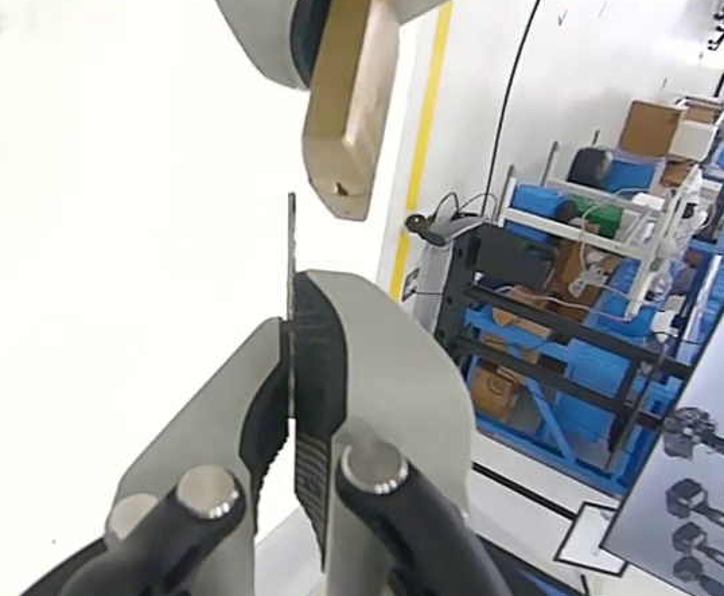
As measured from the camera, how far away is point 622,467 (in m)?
2.71

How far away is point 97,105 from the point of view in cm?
26.0

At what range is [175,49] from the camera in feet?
0.93

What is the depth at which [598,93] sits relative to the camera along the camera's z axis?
388.7cm

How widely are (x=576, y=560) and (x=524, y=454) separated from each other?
46.2cm

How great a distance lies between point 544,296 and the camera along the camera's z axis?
2.92 m

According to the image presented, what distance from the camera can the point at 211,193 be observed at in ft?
1.12

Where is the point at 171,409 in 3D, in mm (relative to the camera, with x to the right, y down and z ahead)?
(-115, 70, 387)

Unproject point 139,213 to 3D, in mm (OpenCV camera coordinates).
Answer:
(-106, -41, 303)

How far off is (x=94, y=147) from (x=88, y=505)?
0.21 metres

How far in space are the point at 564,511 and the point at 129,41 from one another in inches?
116.48

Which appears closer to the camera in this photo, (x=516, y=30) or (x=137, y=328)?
(x=137, y=328)

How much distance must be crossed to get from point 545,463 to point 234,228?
8.906ft

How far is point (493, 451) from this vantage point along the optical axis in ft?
10.09

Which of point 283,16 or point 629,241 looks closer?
point 283,16

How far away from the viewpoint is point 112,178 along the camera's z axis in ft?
0.92

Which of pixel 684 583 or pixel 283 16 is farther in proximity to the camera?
pixel 684 583
